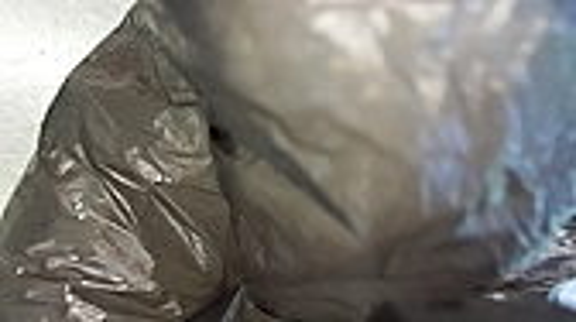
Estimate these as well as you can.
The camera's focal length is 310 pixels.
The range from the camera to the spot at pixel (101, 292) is 12.0 cm.
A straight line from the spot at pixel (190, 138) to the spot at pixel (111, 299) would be 7.0 cm long.
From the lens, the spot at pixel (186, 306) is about 12.4 cm away.
